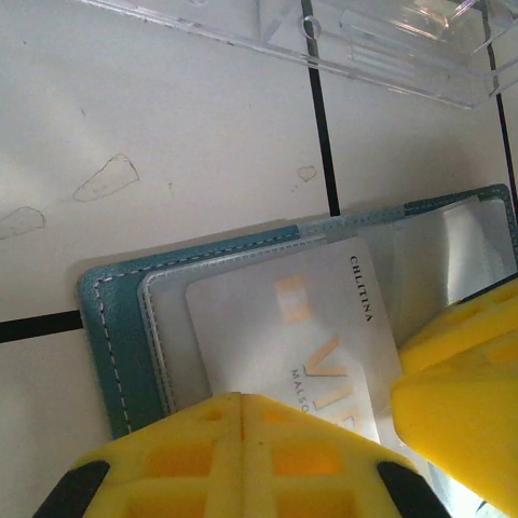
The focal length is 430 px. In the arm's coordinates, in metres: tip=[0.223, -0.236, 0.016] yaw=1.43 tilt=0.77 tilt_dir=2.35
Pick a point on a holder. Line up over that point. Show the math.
Holder: at (119, 324)
Spot straight below the gripper: (215, 408)
Gap right in the image ≈ -0.024 m
Gap up in the image ≈ 0.020 m
Image right, in the arm's axes = (cos(yaw), sin(yaw)) = (cos(1.43), sin(1.43)) = (0.140, 0.990)
Image up, in the arm's axes = (-sin(yaw), cos(yaw)) = (-0.990, 0.140)
Move = gap right · image right + gap up · image up = -0.024 · (0.140, 0.990) + 0.020 · (-0.990, 0.140) = (-0.023, -0.021) m
Target = tip + move = (0.223, -0.236) + (-0.023, -0.021) = (0.200, -0.257) m
Length of the move = √((-0.023)² + (-0.021)²) = 0.031 m
Lined up already (within 0.02 m)? 0.031 ≥ 0.02, so no
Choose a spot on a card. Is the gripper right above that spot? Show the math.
Card: at (286, 335)
Spot straight below the gripper: (215, 408)
Gap right in the image ≈ 0.015 m
Gap up in the image ≈ 0.017 m
Image right, in the arm's axes = (cos(yaw), sin(yaw)) = (cos(1.43), sin(1.43)) = (0.140, 0.990)
Image up, in the arm's axes = (-sin(yaw), cos(yaw)) = (-0.990, 0.140)
Move = gap right · image right + gap up · image up = 0.015 · (0.140, 0.990) + 0.017 · (-0.990, 0.140) = (-0.015, 0.017) m
Target = tip + move = (0.223, -0.236) + (-0.015, 0.017) = (0.208, -0.219) m
Length of the move = √((-0.015)² + 0.017²) = 0.023 m
Lined up (within 0.02 m)? 0.023 ≥ 0.02, so no
